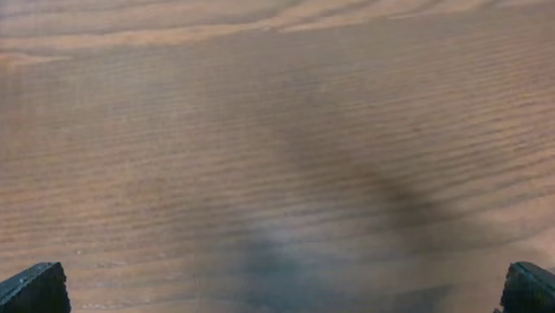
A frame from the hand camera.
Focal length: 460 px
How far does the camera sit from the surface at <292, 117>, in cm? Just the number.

26.3

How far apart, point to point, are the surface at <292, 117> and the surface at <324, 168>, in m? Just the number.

0.038

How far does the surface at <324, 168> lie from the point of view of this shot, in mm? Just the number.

243

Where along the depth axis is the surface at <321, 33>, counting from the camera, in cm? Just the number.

30.2

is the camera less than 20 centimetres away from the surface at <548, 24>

no

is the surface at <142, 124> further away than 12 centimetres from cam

yes

